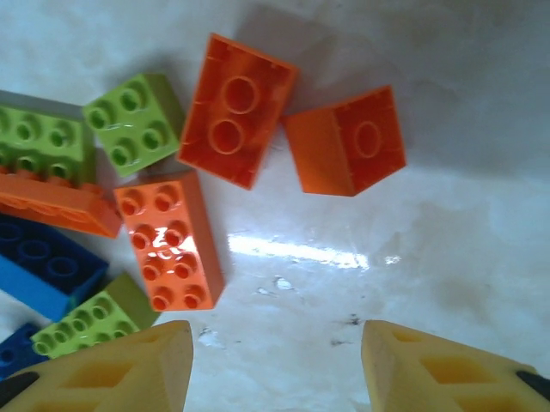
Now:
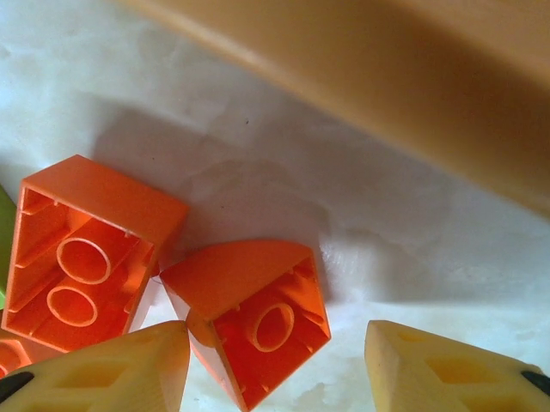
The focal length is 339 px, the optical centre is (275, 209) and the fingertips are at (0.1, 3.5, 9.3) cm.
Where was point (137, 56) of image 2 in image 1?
out of view
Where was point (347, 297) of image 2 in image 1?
[414, 141]
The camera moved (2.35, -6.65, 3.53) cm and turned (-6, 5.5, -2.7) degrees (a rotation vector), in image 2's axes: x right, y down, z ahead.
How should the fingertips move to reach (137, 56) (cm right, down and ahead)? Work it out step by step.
Same point in image 1: out of view, so can't triangulate
Estimated depth ≈ 7.9 cm
Right of the camera = (x − centre x) × depth ÷ focal length = (137 − 275) × 7.9 ÷ 339 = -3.2 cm
Down from the camera = (y − centre y) × depth ÷ focal length = (56 − 209) × 7.9 ÷ 339 = -3.6 cm
From the fingertips = (right, down, depth) − fingertips = (-3.2, -3.6, 7.9) − (0.1, 3.5, 9.3) = (-3.3, -7.1, -1.4) cm
Would closing now pinch that exact spot? no
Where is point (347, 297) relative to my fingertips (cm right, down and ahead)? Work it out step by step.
Same point in image 1: (414, 141)
Lens distortion: small
Without the rotation = (414, 141) rotated by (6, -5.5, 2.7) degrees = (384, 112)
Shift in y = 112 − 297 = -185 px
Pixels from centre = 112 − 209 = -97 px
Depth = (focal length × move down − pixels from centre × move ahead) ÷ shift = (339 × (-6.65) − (-97) × 3.53) ÷ (-185) = (-2254.35 − (-342.41)) ÷ (-185) = -1911.94 ÷ (-185) = 10.3 cm
Right of the camera = (x − centre x) × depth ÷ focal length = (347 − 275) × 10.3 ÷ 339 = 2.2 cm
Down from the camera = (y − centre y) × depth ÷ focal length = (297 − 209) × 10.3 ÷ 339 = 2.7 cm
From the fingertips = (right, down, depth) − fingertips = (2.2, 2.7, 10.3) − (0.1, 3.5, 9.3) = (2.1, -0.8, 1.0) cm
Would closing now pinch that exact spot? maybe
